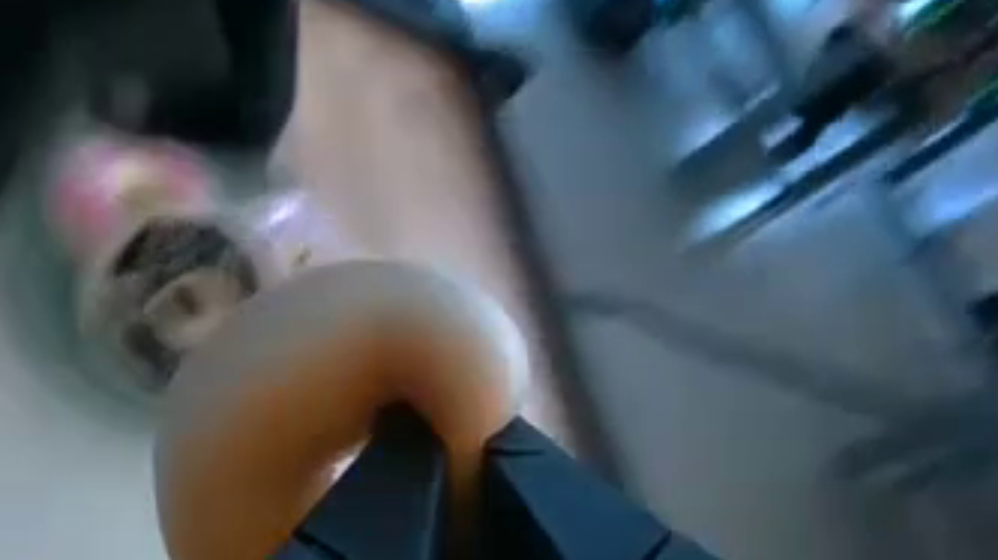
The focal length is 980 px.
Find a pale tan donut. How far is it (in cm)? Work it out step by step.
Pixel: (292, 411)
Edges: (157, 458), (523, 394)
Size in the image = sqrt((523 - 157)^2 + (458 - 394)^2) = 372 px
True size: about 4.0 cm
Depth = focal length * true size / size in the image = 980 * 4.0 / 372 = 10.5 cm
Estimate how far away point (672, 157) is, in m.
3.732
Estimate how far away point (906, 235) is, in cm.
430.2
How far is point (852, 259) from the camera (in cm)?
425.1
